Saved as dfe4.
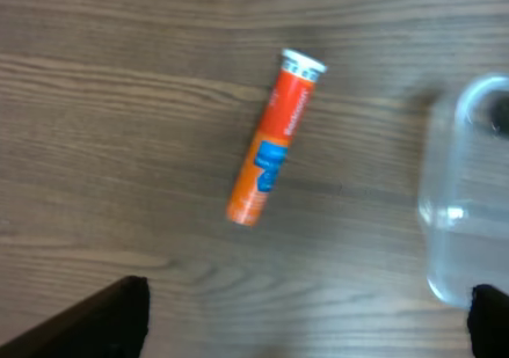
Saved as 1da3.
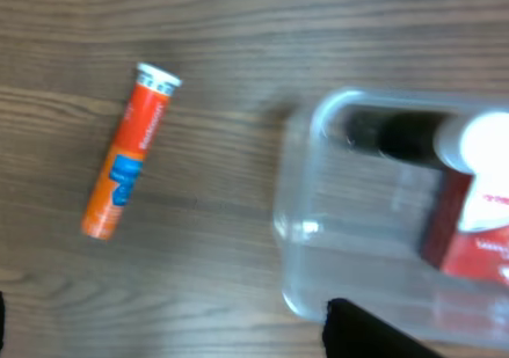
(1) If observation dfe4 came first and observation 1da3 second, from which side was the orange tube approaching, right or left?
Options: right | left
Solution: right
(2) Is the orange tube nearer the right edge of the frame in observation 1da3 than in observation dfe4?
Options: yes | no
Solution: no
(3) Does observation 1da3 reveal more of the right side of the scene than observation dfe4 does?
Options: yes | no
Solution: yes
